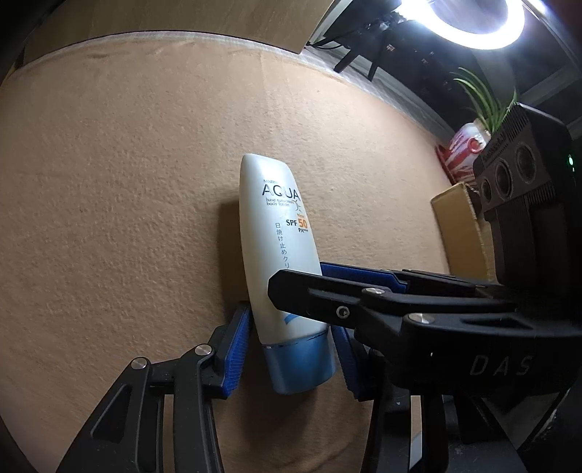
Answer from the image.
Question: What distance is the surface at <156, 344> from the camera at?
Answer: 3.8 inches

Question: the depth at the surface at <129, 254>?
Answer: 4.1 inches

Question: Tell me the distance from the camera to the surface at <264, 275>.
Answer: 4.3 inches

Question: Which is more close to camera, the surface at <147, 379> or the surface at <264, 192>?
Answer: The surface at <147, 379>

